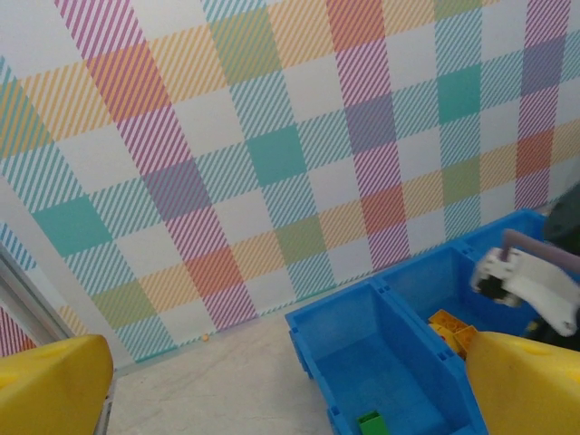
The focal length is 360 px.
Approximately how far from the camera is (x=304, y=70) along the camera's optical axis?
21.64 inches

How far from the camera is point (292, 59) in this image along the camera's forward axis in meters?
0.538

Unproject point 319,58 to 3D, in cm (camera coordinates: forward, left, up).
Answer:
(54.7, -5.3, 24.8)

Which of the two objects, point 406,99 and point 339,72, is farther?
point 406,99

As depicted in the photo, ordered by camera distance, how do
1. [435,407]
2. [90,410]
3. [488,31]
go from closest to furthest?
[90,410] < [435,407] < [488,31]

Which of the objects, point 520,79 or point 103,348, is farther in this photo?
point 520,79

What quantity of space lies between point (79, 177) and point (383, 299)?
19.25 inches

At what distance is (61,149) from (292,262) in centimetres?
42.8

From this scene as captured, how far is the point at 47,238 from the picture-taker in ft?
1.832

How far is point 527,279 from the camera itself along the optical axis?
27.7 centimetres

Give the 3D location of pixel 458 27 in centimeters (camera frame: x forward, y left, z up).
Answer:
(58.2, -28.6, 31.6)

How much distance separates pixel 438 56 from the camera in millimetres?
595

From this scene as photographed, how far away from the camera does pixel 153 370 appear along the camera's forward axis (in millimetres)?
662

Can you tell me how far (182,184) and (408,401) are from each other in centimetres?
46.7

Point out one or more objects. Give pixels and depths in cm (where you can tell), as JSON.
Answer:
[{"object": "bin", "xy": [362, 349], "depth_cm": 58.1}, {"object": "binned green brick", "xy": [371, 422]}]

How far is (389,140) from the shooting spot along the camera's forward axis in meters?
0.639

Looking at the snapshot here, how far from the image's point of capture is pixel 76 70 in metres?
0.474

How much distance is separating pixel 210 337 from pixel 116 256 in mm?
246
